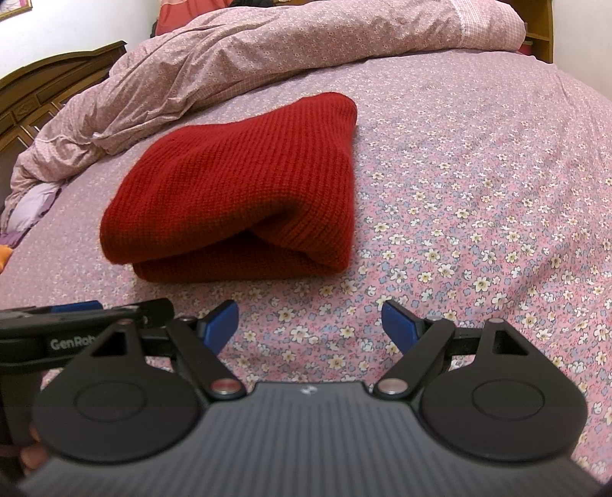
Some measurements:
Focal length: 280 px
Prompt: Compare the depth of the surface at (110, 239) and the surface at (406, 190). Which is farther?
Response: the surface at (406, 190)

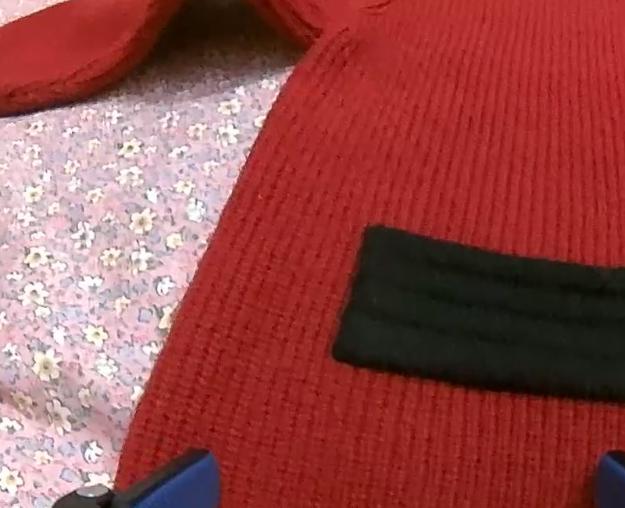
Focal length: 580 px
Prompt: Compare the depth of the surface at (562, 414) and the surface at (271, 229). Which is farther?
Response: the surface at (271, 229)

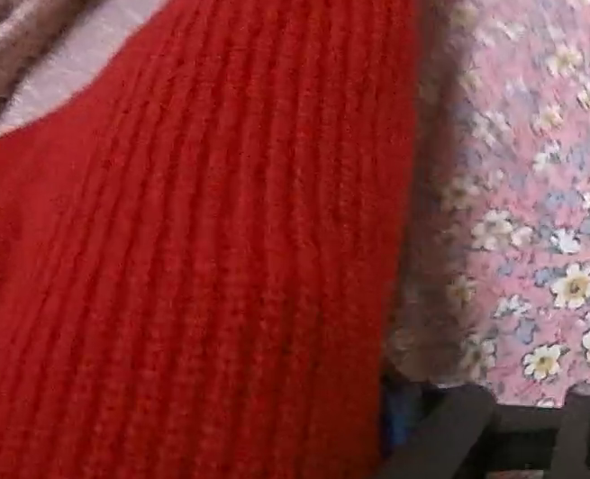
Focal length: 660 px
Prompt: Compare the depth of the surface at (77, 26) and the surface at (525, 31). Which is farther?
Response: the surface at (77, 26)

